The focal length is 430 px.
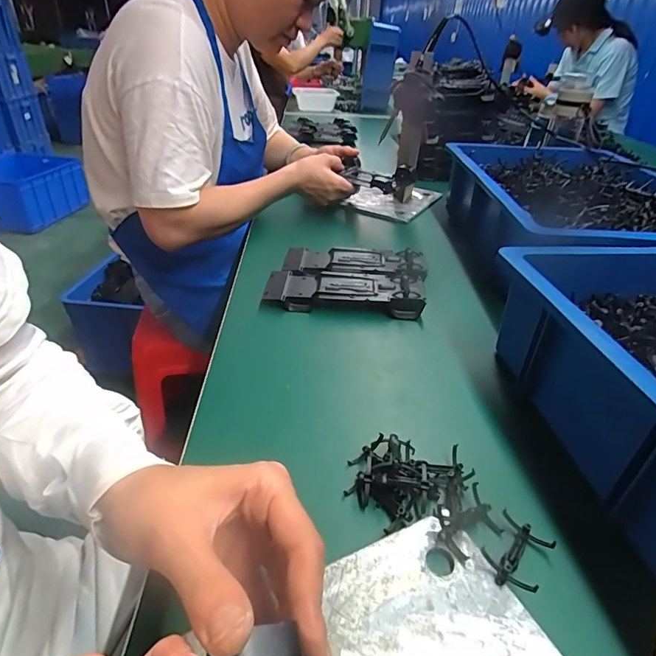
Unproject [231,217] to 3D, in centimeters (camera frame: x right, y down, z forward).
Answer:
(-15.5, -17.8, 69.4)

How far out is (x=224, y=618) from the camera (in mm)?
153

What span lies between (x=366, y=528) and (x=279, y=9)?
75.0 cm

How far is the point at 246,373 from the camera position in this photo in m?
0.43

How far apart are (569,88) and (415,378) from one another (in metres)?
0.86

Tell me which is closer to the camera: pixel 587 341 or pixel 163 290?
pixel 587 341

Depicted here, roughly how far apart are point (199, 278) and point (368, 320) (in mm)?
397

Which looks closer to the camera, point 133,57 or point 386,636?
point 386,636

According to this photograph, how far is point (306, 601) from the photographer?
0.594 ft

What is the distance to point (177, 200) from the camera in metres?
0.61

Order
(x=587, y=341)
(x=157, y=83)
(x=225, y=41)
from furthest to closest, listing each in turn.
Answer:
(x=225, y=41), (x=157, y=83), (x=587, y=341)

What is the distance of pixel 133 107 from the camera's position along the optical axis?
59.6 cm

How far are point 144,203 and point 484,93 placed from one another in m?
0.79

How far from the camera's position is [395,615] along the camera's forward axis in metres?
0.25

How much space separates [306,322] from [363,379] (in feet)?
0.39

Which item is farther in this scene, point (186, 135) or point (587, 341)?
point (186, 135)

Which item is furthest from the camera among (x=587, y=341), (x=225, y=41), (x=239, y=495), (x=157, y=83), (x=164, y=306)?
(x=164, y=306)

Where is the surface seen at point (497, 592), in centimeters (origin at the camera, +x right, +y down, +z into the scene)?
(10.2, 15.9, 25.8)

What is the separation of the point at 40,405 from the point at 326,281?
13.58 inches

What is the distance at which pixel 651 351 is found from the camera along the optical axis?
0.33m

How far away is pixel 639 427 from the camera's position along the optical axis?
10.52 inches

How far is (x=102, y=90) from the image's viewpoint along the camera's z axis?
25.14 inches

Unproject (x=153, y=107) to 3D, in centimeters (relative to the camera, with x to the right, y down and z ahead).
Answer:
(-23.6, -29.9, 58.3)
